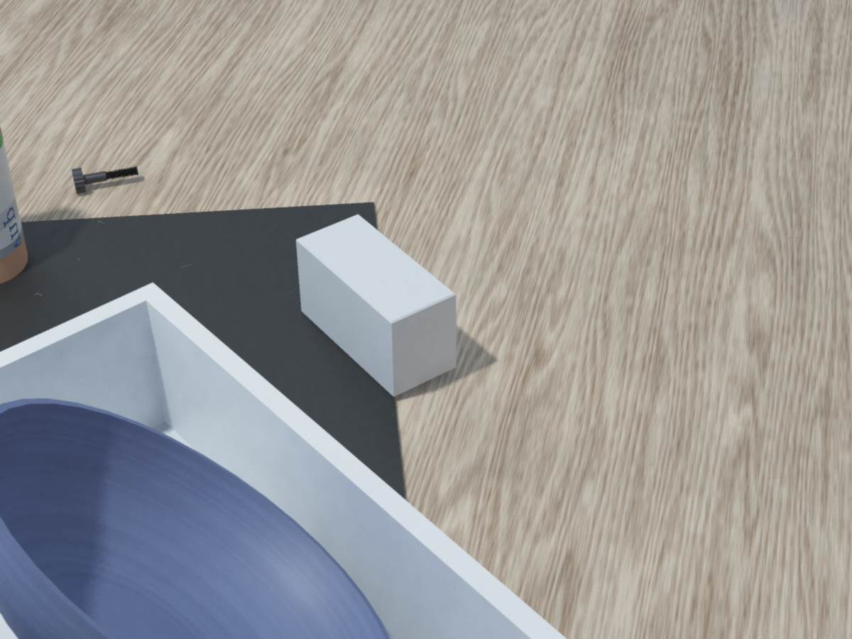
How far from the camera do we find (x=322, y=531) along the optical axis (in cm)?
62.9

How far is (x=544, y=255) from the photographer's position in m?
0.83

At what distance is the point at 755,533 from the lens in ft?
2.19

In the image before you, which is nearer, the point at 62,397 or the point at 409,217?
the point at 62,397

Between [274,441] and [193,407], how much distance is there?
0.232 feet

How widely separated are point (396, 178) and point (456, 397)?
19.6 cm

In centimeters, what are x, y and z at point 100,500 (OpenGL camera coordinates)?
(-12.5, -6.9, -58.8)

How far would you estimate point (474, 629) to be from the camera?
21.90 inches

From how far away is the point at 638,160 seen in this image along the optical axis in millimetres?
906

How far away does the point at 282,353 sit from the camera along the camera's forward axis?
2.510ft

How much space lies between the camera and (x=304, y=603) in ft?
1.96

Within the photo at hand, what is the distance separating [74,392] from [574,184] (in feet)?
1.11

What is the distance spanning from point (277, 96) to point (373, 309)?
0.961 ft

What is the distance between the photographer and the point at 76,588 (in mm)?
550

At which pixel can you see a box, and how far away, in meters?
(377, 304), 0.720 meters

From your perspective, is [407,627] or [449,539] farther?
[407,627]

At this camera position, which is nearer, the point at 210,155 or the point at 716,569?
the point at 716,569

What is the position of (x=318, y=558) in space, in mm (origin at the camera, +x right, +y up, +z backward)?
(-42, -94, -604)
